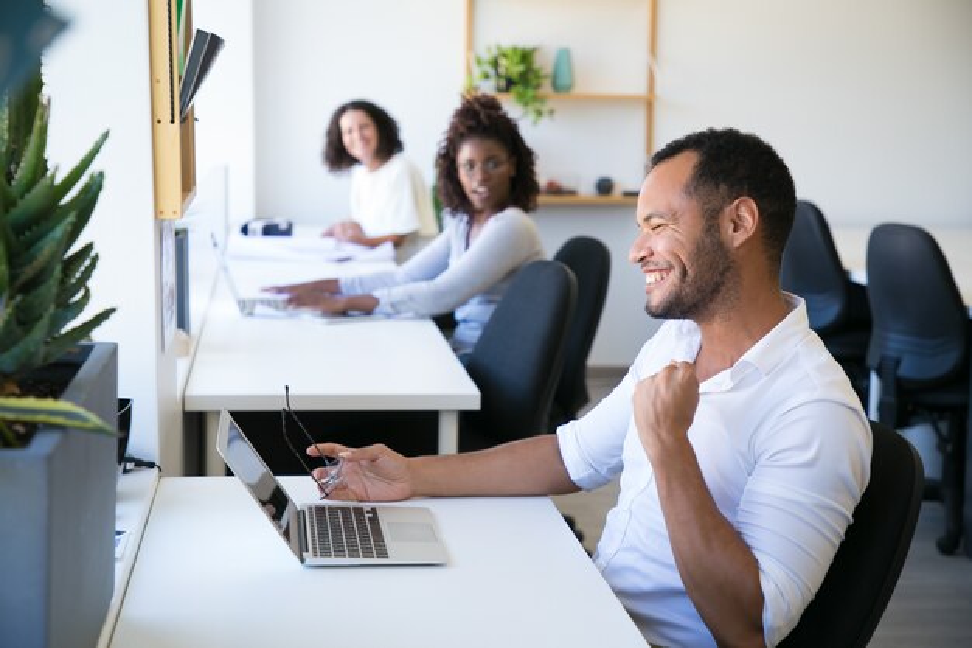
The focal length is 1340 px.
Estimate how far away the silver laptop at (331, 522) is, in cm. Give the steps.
Edges: (215, 446), (448, 558)
True size: about 31.5 cm
Apparent size = sqrt((448 - 215)^2 + (558 - 446)^2) = 259 px
Depth = focal length * true size / apparent size = 1340 * 31.5 / 259 = 163.0 cm
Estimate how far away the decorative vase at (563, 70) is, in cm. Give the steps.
Edges: (562, 47), (562, 93)
True size: about 19.8 cm
Apparent size = 93 - 47 = 46 px
Depth = focal length * true size / apparent size = 1340 * 19.8 / 46 = 576.8 cm
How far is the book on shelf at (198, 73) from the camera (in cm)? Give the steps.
Edges: (222, 37), (180, 121)
True size: about 14.2 cm
Apparent size = sqrt((222 - 180)^2 + (121 - 37)^2) = 94 px
Depth = focal length * true size / apparent size = 1340 * 14.2 / 94 = 202.4 cm
